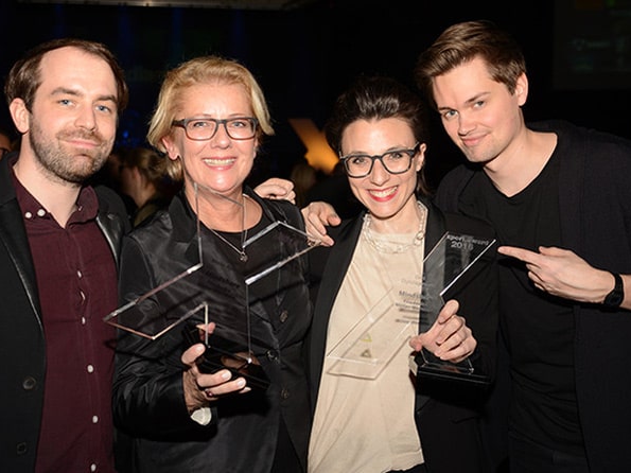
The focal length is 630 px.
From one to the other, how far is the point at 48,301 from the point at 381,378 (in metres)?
1.12

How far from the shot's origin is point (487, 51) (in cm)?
236

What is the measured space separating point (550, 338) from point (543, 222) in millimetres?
432

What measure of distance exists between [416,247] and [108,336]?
3.68ft

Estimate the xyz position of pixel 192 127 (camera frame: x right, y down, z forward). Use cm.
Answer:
(-42, -37, 216)

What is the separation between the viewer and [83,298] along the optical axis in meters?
2.02

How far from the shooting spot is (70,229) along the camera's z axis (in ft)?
6.89

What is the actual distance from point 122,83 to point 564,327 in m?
1.87

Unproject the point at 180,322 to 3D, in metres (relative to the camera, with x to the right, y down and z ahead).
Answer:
(-0.39, 0.25, 1.82)

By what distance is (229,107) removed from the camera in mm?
2177

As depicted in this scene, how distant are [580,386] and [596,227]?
1.84ft

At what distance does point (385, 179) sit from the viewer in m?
2.26

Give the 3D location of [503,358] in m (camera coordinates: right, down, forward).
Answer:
(0.75, 0.49, 2.56)

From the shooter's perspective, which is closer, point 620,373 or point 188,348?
point 188,348

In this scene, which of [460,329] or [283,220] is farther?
[283,220]

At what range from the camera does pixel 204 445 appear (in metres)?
2.04

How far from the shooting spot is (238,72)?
2228 millimetres

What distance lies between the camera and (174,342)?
6.60ft

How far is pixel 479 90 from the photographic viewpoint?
236 cm

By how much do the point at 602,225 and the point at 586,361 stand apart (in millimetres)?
481

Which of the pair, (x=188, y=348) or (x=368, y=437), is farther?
(x=368, y=437)
